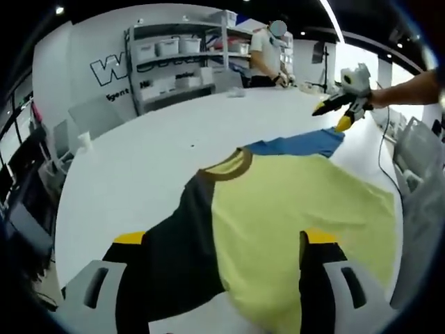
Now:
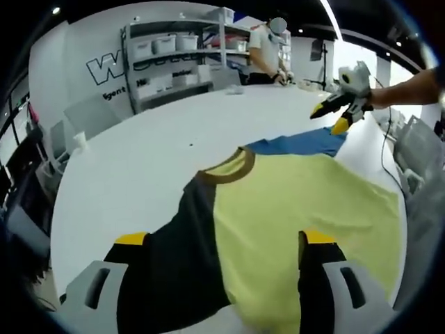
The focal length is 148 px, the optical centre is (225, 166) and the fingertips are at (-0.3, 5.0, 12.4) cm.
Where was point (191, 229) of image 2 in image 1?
[192, 227]
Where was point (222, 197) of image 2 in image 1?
[221, 194]
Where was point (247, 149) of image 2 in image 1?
[245, 149]
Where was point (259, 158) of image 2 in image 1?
[257, 158]
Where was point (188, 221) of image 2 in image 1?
[188, 217]
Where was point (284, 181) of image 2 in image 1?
[279, 179]
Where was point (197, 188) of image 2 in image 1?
[197, 186]
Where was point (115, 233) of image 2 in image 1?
[115, 232]
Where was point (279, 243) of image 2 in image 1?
[275, 238]
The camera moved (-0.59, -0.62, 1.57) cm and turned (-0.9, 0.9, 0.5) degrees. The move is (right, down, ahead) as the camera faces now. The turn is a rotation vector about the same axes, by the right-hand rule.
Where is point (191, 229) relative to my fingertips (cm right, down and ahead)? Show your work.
Match in image 1: (192, 227)
Lens distortion: small
With the camera's turn undone = (192, 227) rotated by (0.9, -0.9, -0.5) degrees = (190, 225)
Parallax in y = 225 - 229 = -4 px, too small to triangulate
Depth by eye ~ 17.8 cm
Right of the camera ~ -4.4 cm
Down from the camera ~ 8.2 cm
From the fingertips = (right, down, depth) - fingertips = (-4.4, 8.2, 17.8) - (-0.3, 5.0, 12.4) = (-4.1, 3.2, 5.4) cm
Between the fingers? no
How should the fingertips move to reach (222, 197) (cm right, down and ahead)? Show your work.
Match in image 1: (221, 194)
Lens distortion: small
With the camera's turn undone = (221, 194) rotated by (0.9, -0.9, -0.5) degrees = (219, 192)
Parallax in y = 192 - 197 = -5 px, too small to triangulate
Depth by eye ~ 23.0 cm
Right of the camera = (x - centre x) * depth / focal length = (222 - 225) * 23.0 / 148 = -0.5 cm
Down from the camera = (y - centre y) * depth / focal length = (197 - 166) * 23.0 / 148 = 4.8 cm
From the fingertips = (right, down, depth) - fingertips = (-0.5, 4.8, 23.0) - (-0.3, 5.0, 12.4) = (-0.2, -0.2, 10.6) cm
Between the fingers? no
